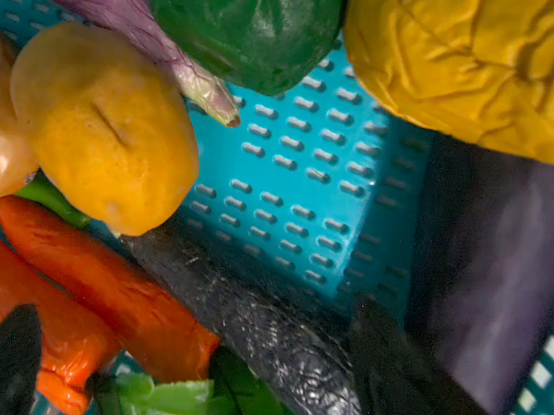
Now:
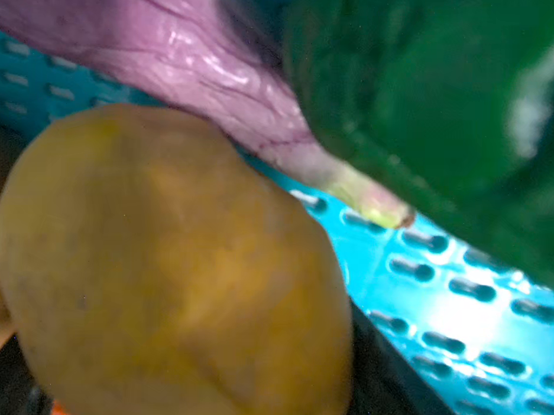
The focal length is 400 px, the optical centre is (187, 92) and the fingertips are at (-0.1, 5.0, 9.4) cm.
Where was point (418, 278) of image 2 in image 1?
[257, 156]
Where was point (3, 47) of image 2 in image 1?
[32, 6]
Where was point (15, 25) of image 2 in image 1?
out of view
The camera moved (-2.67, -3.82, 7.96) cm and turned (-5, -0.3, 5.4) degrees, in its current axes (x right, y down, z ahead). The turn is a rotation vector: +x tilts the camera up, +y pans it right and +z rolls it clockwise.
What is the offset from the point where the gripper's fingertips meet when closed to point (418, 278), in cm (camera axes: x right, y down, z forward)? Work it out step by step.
In image 1: (257, 156)
Lens distortion: small
With the camera's turn undone = (257, 156) rotated by (5, 0.3, -5.4) degrees = (263, 114)
Shift in y = 114 - 278 = -164 px
Pixels from centre = 114 - 92 = 22 px
Depth = (focal length × move down - pixels from centre × move ahead) / shift = (400 × (-3.82) - 22 × 7.96) / (-164) = (-1528 - 175.12) / (-164) = -1703.12 / (-164) = 10.4 cm
Right of the camera ≈ 6.0 cm
Down from the camera ≈ 4.5 cm
From the fingertips = (right, down, depth) - fingertips = (6.0, 4.5, 10.4) - (-0.1, 5.0, 9.4) = (6.1, -0.5, 1.0) cm
If I closed now, would that point be between the fingertips? no
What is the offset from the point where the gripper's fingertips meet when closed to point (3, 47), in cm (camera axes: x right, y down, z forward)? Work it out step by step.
In image 1: (32, 6)
Lens distortion: small, but non-square pixels can throw off triangulation
Depth by eye ≈ 11.9 cm
Right of the camera = (x - centre x) × depth / focal length = (3 - 187) × 11.9 / 400 = -5.5 cm
Down from the camera = (y - centre y) × depth / focal length = (47 - 92) × 11.9 / 400 = -1.3 cm
From the fingertips = (right, down, depth) - fingertips = (-5.5, -1.3, 11.9) - (-0.1, 5.0, 9.4) = (-5.4, -6.3, 2.5) cm
If I closed now, would that point be between the fingertips? no
